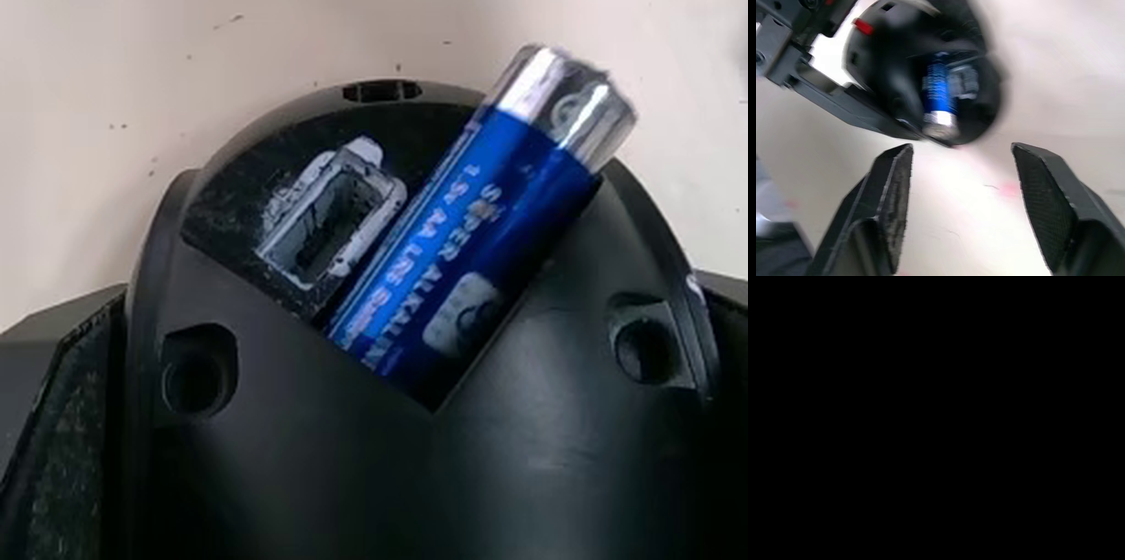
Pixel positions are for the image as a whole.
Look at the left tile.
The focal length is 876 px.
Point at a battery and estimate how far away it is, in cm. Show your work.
Location: (479, 235)
Edge pixels: (375, 370), (595, 68)
Span in pixels = √((595 - 375)² + (370 - 68)²) = 374 px
True span ≈ 3.6 cm
Depth = focal length · true span / span in pixels = 876 · 3.6 / 374 = 8.4 cm
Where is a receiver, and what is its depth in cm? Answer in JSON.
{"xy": [331, 219], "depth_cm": 8.3}
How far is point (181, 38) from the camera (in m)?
0.12
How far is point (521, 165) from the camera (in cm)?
8.2
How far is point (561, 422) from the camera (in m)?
0.07
